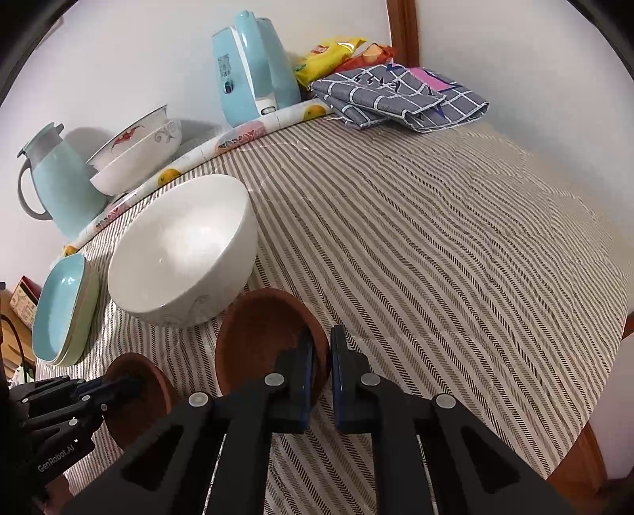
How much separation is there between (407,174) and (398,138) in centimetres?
8.7

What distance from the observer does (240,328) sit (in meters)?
0.127

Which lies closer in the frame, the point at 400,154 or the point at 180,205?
the point at 180,205

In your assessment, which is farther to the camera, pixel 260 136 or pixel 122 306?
pixel 260 136

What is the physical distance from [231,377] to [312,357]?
0.053 metres

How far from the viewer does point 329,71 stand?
0.362 meters

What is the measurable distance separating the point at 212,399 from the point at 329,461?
0.085 meters

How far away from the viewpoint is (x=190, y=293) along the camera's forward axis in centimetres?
11.0

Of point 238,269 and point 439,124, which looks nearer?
point 238,269

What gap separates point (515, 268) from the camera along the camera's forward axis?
0.496ft

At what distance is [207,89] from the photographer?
357 mm

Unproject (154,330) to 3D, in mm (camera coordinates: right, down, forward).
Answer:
(-141, 52, 165)

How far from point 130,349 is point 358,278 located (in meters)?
0.205

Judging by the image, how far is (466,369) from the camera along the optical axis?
12.1 cm

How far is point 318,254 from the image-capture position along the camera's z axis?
18.4cm

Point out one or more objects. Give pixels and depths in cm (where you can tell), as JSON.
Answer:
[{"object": "folded checked cloth", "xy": [400, 99], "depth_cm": 26.4}, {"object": "blue jug", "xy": [60, 182]}, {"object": "light blue kettle", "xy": [253, 67], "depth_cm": 23.7}]

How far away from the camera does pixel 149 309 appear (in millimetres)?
105

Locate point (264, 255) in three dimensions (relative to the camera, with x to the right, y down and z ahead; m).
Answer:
(-0.046, -0.011, 0.191)
